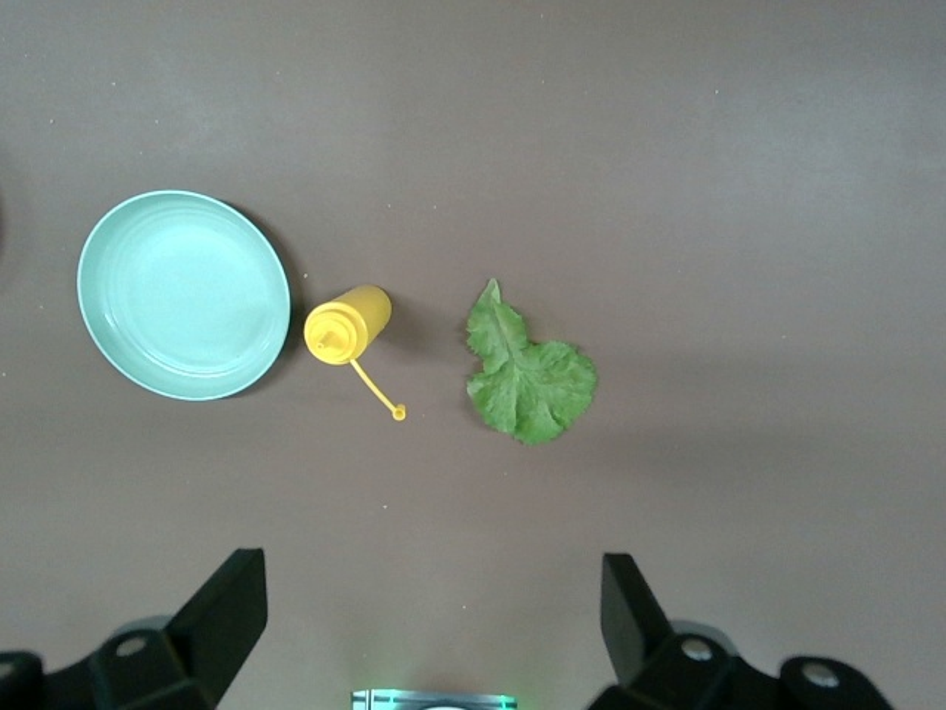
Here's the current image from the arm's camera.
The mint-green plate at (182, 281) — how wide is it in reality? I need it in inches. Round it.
Roughly 8 in.

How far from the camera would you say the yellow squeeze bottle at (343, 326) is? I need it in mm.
Roughly 411 mm.

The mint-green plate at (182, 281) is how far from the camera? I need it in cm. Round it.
Roughly 55 cm.

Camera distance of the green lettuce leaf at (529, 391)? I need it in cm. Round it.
Roughly 57 cm.

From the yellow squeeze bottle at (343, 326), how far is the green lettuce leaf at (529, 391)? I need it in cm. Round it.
Roughly 23 cm.

